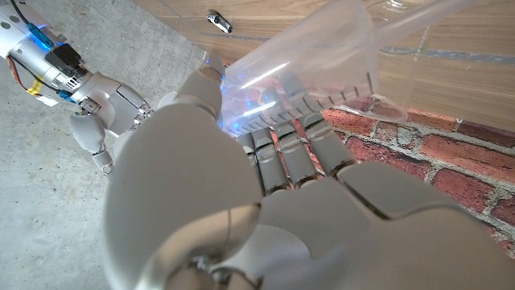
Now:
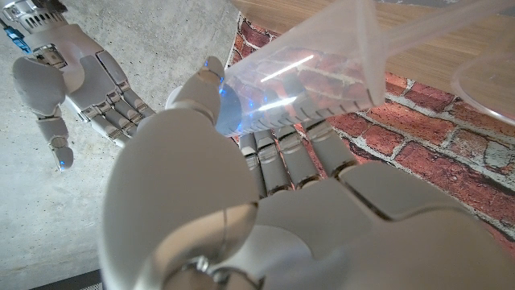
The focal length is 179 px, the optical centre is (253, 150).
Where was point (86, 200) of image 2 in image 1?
[69, 248]
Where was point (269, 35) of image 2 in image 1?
hidden
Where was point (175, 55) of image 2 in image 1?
[151, 95]
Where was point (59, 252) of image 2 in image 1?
out of view
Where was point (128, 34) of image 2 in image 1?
hidden
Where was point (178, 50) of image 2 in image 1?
[153, 90]
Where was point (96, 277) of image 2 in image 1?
out of view
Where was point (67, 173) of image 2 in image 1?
[48, 222]
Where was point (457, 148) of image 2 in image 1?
[379, 136]
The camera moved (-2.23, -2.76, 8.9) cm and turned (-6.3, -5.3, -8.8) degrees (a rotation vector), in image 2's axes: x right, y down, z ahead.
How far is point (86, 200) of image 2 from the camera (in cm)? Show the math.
Same point in image 1: (69, 248)
Lens distortion: small, but non-square pixels can throw off triangulation
Depth by eye ≈ 85.3 cm
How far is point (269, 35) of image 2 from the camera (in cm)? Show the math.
Same point in image 1: hidden, so can't triangulate
Depth by eye ≈ 82.8 cm
